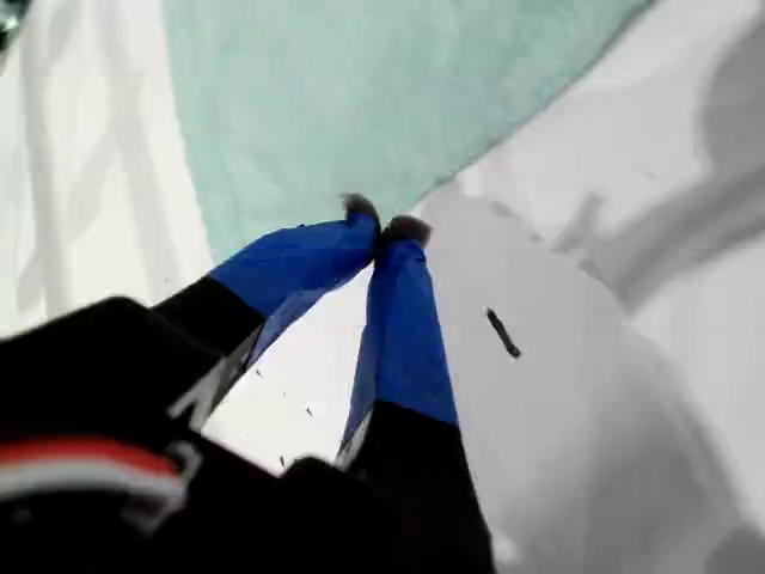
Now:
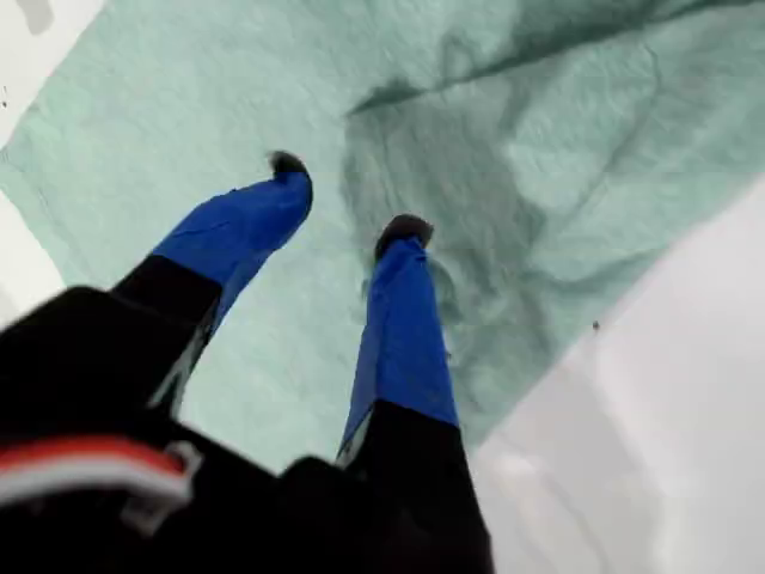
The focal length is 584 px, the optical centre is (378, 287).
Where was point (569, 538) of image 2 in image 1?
[624, 247]
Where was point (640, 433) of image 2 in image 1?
out of view
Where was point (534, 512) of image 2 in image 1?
[569, 206]
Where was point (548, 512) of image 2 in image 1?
[591, 200]
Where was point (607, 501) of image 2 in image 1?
[705, 146]
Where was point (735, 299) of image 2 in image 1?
out of view
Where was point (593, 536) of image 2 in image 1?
[669, 234]
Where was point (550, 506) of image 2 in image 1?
[597, 187]
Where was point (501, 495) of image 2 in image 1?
[519, 187]
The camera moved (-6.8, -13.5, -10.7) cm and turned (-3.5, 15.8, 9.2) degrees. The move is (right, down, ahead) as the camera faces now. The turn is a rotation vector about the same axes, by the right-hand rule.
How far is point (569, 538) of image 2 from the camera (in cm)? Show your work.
Same point in image 1: (624, 247)
Lens distortion: small
Without the rotation = (624, 247) rotated by (3.5, -15.8, -9.2) degrees = (440, 191)
Parallax in y = 191 - 538 = -347 px
Pixels from centre = 191 - 287 = -96 px
Depth = (focal length · move down - pixels from centre · move ahead) / parallax = (584 · (-13.5) - (-96) · (-10.7)) / (-347) = (-7884 - 1027.2) / (-347) = -8911.2 / (-347) = 25.7 cm
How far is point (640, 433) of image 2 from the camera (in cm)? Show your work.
Same point in image 1: out of view, so can't triangulate
Depth ≈ 22.7 cm
